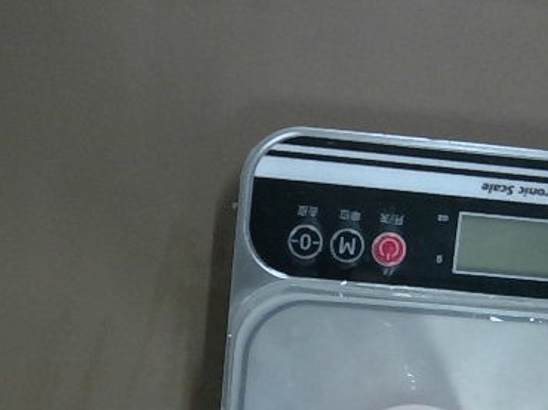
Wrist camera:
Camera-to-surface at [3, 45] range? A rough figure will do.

0.25 meters

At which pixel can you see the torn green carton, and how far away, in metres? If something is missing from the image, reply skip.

skip

